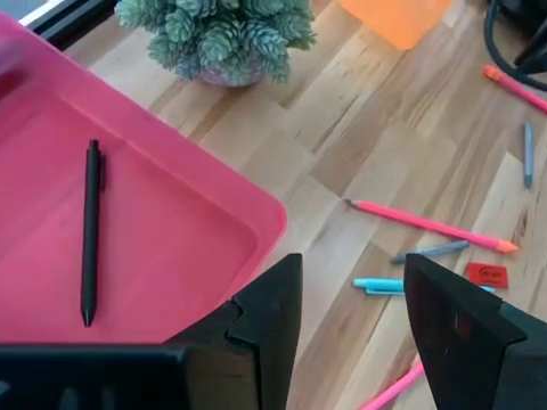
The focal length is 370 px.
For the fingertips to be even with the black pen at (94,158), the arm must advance 19 centimeters.
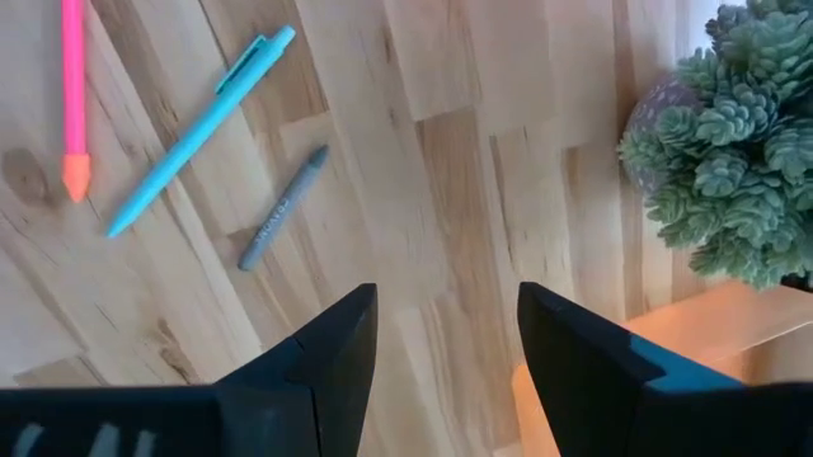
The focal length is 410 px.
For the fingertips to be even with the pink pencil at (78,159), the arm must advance 10 centimeters.
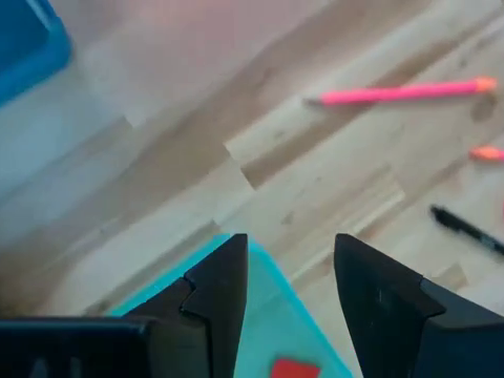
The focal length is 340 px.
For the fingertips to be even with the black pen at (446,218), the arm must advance 20 centimeters.
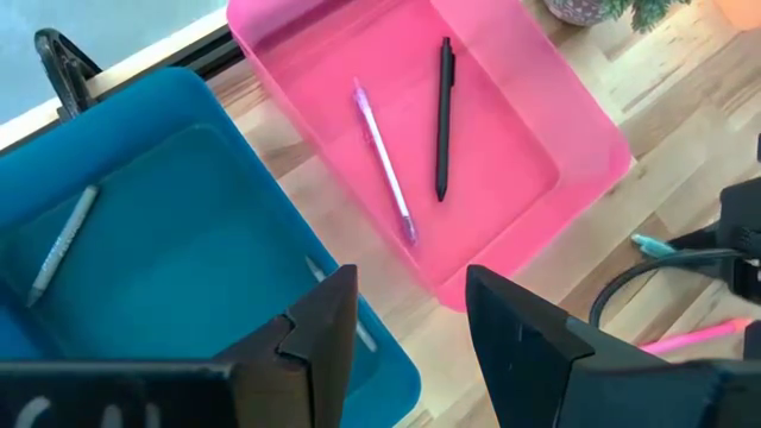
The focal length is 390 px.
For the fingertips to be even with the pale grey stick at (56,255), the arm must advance 14 centimeters.
